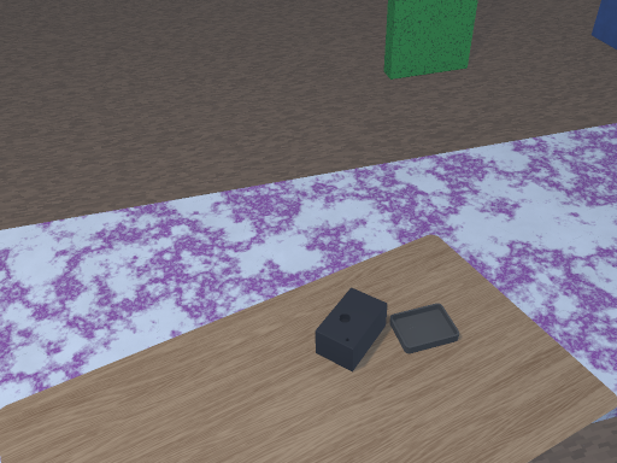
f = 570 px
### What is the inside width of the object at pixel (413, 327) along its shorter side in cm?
5.1 cm

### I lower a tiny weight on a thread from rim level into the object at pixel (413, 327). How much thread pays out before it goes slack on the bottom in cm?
0.9 cm

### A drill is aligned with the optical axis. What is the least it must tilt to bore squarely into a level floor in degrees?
50 deg

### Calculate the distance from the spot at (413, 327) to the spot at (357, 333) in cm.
9.3 cm

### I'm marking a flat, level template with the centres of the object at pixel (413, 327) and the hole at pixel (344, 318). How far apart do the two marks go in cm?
10.0 cm

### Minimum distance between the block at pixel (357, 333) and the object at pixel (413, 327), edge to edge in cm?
0.6 cm

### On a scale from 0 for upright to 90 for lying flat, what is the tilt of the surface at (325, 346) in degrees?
0 deg

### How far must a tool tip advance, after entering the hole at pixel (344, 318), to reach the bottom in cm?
0.9 cm

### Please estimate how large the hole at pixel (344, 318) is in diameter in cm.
1.4 cm

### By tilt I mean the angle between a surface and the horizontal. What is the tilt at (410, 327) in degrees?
0 deg

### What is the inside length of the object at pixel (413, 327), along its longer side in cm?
6.6 cm

